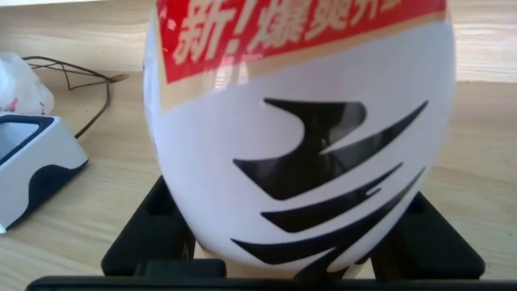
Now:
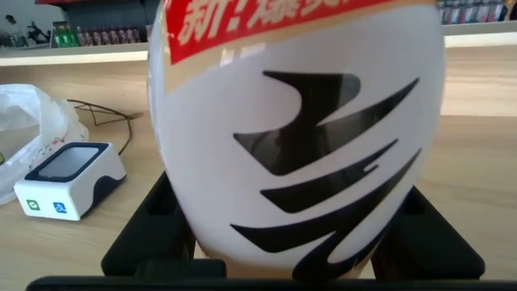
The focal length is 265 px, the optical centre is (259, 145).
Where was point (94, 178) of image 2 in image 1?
[30, 169]
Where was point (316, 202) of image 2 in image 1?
moved
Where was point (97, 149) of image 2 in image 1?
[37, 127]
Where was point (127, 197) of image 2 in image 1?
[82, 196]
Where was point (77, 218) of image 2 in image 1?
[2, 230]
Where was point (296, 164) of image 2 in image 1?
moved
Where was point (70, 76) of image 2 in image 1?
[38, 26]
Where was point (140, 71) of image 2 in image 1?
[120, 19]
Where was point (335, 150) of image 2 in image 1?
moved
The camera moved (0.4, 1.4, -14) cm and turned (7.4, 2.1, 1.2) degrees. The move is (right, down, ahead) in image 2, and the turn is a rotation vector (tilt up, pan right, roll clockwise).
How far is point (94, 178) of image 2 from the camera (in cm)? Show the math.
Same point in image 1: (30, 169)
Lens distortion: small
Corrected for the turn = (30, 169) rotated by (-7.4, -2.1, -1.2) degrees = (8, 211)
Parallax in x = 8 - 94 = -86 px
Pixels from centre = 8 - 259 = -251 px
Depth = (focal length * move right - pixels from centre * move ahead) / parallax = (265 * 0.4 - (-251) * (-14)) / (-86) = (106 - 3514) / (-86) = -3408 / (-86) = 39.6 cm
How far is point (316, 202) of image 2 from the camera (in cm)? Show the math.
Same point in image 1: it moved, so can't triangulate
Depth by eye: about 6.1 cm
